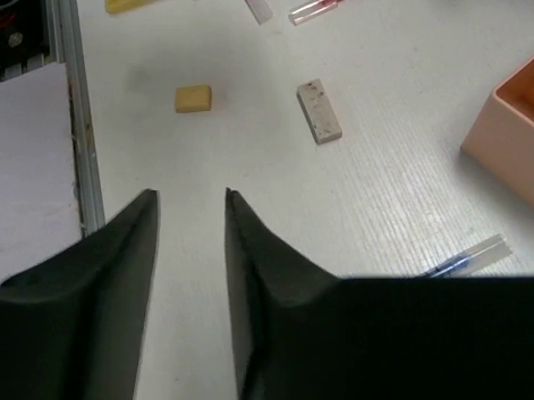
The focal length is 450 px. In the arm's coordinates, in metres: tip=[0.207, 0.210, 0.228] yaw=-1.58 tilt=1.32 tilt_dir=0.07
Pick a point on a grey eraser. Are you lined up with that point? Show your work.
Grey eraser: at (321, 119)
Going straight down, the gripper lands at: (277, 285)
Error right in the picture ≈ 0.044 m
Error up in the picture ≈ 0.130 m
Picture right, in the arm's axes = (cos(yaw), sin(yaw)) = (cos(-1.58), sin(-1.58)) = (-0.009, -1.000)
Picture up, in the arm's axes = (-sin(yaw), cos(yaw)) = (1.000, -0.009)
Move = error right * picture right + error up * picture up = 0.044 * (-0.009, -1.000) + 0.130 * (1.000, -0.009) = (0.130, -0.045) m
Target = tip + move = (0.207, 0.210) + (0.130, -0.045) = (0.337, 0.165) m
Length of the move = sqrt(0.130^2 + (-0.045)^2) = 0.138 m
Lined up (within 0.02 m)? 0.138 >= 0.02, so no
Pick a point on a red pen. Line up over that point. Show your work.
Red pen: at (327, 2)
Going straight down, the gripper lands at: (277, 285)
Error right in the picture ≈ 0.061 m
Error up in the picture ≈ 0.254 m
Picture right, in the arm's axes = (cos(yaw), sin(yaw)) = (cos(-1.58), sin(-1.58)) = (-0.009, -1.000)
Picture up, in the arm's axes = (-sin(yaw), cos(yaw)) = (1.000, -0.009)
Move = error right * picture right + error up * picture up = 0.061 * (-0.009, -1.000) + 0.254 * (1.000, -0.009) = (0.253, -0.063) m
Target = tip + move = (0.207, 0.210) + (0.253, -0.063) = (0.460, 0.147) m
Length of the move = sqrt(0.253^2 + (-0.063)^2) = 0.261 m
Lined up to begin with (within 0.02 m)? 0.261 >= 0.02, so no
